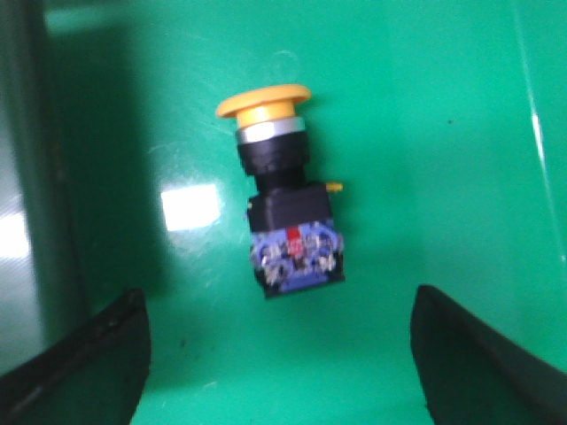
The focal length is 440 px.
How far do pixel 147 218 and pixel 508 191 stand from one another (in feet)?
0.554

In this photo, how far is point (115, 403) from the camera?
0.092 meters

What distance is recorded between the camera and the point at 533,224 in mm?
208

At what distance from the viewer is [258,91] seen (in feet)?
0.553

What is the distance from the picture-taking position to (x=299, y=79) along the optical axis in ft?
0.677

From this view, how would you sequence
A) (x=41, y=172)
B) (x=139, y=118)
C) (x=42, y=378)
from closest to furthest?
(x=42, y=378)
(x=41, y=172)
(x=139, y=118)

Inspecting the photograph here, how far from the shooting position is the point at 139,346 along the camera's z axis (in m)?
0.104

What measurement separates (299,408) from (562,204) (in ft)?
0.501

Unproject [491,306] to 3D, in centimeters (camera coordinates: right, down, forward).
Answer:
(9.9, 4.9, 20.7)

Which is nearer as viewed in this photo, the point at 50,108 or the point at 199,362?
the point at 50,108

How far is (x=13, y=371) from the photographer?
7.6cm

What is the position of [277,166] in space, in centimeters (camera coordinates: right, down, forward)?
(-0.1, -1.5, 17.4)

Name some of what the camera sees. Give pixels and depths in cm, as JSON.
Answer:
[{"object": "glossy green conveyor belt", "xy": [425, 115], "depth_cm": 20.9}, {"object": "button", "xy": [282, 196], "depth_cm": 17.4}]

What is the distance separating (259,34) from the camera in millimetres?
207

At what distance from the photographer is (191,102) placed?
203 millimetres

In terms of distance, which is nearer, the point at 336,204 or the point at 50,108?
the point at 50,108

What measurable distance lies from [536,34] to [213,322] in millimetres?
196

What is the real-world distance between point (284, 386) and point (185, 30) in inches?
6.73
